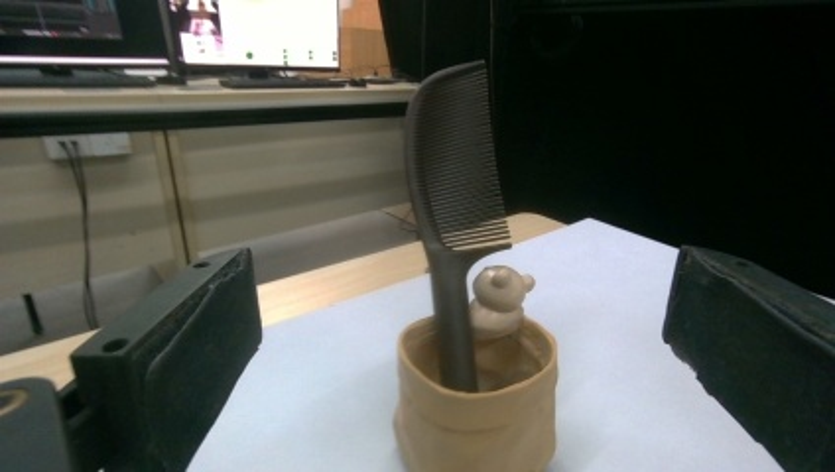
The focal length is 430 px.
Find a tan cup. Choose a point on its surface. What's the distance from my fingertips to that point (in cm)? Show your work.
Where the fingertips would meet: at (454, 264), depth ≈ 11.4 cm
Tan cup: at (485, 431), depth ≈ 18.0 cm
Forward = object depth - fingertip depth = 18.0 - 11.4 = 6.6 cm
Right of the fingertips ≈ 1.9 cm
Down from the fingertips ≈ 7.5 cm
Distance = sqrt(forward^2 + right^2 + down^2) = sqrt(6.6^2 + 1.9^2 + 7.5^2) = 10.2 cm
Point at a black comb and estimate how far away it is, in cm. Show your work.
Location: (449, 156)
Edges: (421, 233), (505, 222)
Span in the image = sqrt((505 - 421)^2 + (233 - 222)^2) = 85 px
Actual span ≈ 4.3 cm
Depth = focal length * actual span / span in the image = 430 * 4.3 / 85 = 21.8 cm
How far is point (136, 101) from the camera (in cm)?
108.4
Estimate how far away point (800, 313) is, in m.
0.064
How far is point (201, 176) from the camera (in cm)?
131.2
